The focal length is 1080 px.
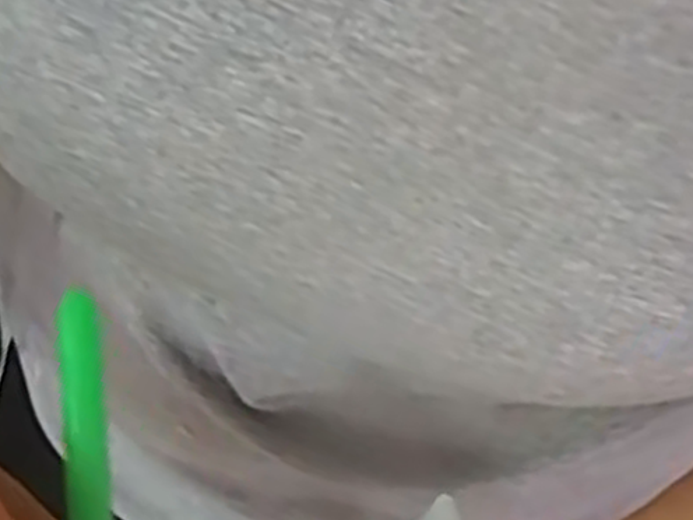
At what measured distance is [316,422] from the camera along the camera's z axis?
1.068 ft

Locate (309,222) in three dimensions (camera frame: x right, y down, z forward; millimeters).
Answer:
(-8, -7, 226)

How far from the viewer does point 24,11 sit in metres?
0.22

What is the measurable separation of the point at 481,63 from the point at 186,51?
0.185ft

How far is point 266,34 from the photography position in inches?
8.07

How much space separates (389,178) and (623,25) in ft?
0.17

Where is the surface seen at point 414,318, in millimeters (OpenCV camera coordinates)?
(14, 13, 231)

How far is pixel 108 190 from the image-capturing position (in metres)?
0.24

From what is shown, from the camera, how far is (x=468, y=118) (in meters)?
0.20

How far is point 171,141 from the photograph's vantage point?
0.735 ft

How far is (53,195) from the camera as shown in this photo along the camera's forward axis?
0.833ft

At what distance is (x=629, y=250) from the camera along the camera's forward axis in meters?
0.21

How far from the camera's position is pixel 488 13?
0.631ft

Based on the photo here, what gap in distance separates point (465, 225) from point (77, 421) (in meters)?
0.08

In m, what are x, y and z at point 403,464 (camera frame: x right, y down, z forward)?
(0.017, 0.064, 0.332)

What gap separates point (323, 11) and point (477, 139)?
36 mm
